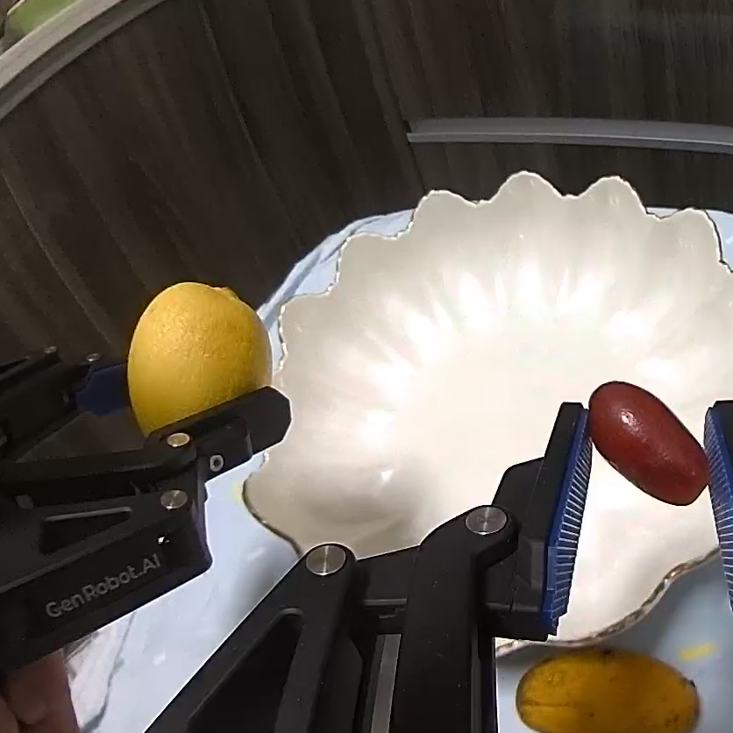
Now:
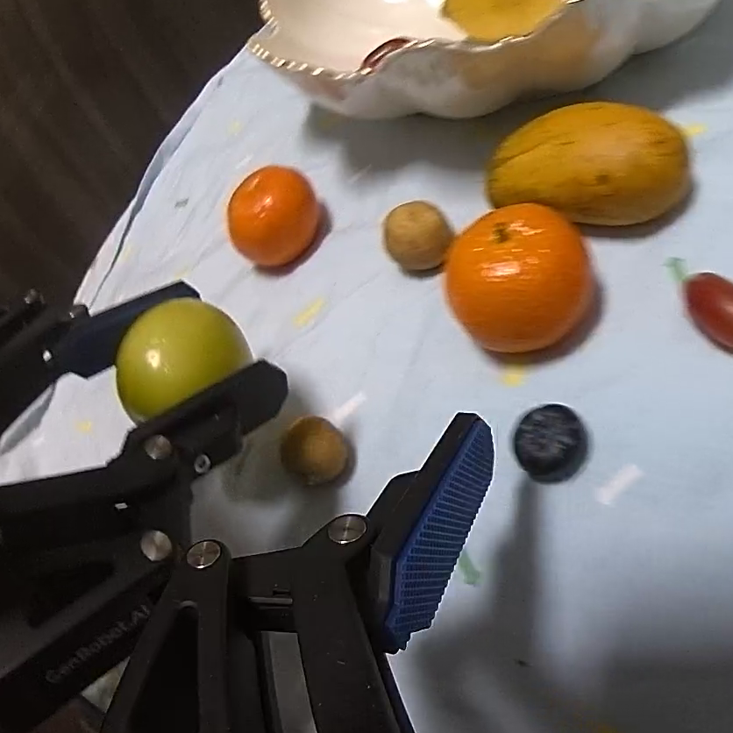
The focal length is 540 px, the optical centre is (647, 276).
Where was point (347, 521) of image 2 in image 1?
on the gripper
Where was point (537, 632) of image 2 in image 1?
out of view
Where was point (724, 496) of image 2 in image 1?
out of view
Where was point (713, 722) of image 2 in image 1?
out of view
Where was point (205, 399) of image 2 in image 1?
on the gripper
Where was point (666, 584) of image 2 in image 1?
out of view
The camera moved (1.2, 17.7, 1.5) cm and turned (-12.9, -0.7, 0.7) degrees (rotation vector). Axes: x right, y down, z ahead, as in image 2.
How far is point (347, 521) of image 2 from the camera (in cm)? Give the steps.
Match in image 1: it moves with the camera, so can't triangulate
Depth ≈ 7.3 cm
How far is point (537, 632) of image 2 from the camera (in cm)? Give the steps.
Match in image 1: out of view, so can't triangulate
Depth ≈ 11.9 cm
